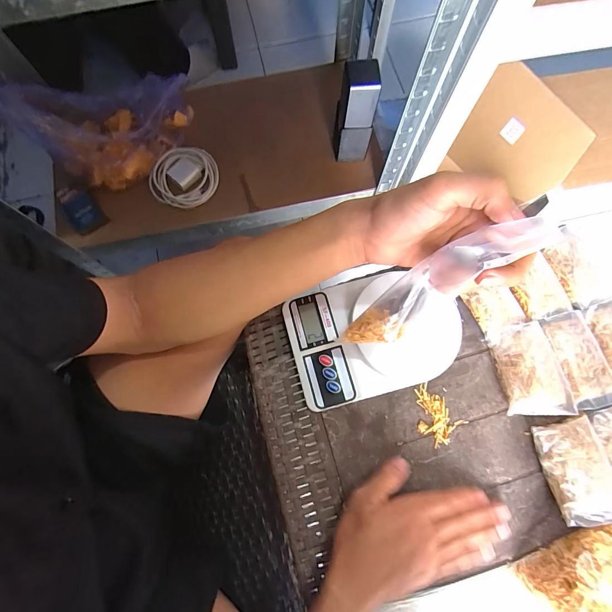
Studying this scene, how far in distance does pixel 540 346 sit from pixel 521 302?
5.1 cm

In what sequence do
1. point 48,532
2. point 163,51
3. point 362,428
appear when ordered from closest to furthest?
point 48,532 → point 362,428 → point 163,51

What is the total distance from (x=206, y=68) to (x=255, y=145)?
54.2 centimetres

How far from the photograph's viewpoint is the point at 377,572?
11.48 inches

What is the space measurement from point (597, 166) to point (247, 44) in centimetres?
101.4

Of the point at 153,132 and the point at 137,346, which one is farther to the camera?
the point at 153,132

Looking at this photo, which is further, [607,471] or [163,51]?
[163,51]

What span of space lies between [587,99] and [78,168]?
1.012 meters

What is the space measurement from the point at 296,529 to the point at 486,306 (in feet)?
1.017

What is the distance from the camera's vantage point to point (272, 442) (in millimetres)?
368

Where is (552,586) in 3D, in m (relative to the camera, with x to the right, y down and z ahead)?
(0.223, 0.255, 0.307)

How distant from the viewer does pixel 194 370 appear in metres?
0.381

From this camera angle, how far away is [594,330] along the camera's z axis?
0.376m

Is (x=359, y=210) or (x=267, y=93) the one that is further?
(x=267, y=93)

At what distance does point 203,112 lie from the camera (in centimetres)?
68.5

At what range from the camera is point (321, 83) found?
0.617 metres

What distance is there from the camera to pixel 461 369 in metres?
0.384

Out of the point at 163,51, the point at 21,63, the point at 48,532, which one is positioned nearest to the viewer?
the point at 48,532

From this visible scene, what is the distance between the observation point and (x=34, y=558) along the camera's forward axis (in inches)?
8.72

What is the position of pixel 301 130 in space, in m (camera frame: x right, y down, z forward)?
(-0.009, -0.360, 0.692)

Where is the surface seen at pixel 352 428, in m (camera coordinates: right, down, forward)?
(0.051, 0.133, 0.368)

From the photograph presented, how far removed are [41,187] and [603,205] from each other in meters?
1.470

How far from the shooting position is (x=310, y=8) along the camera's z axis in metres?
0.978
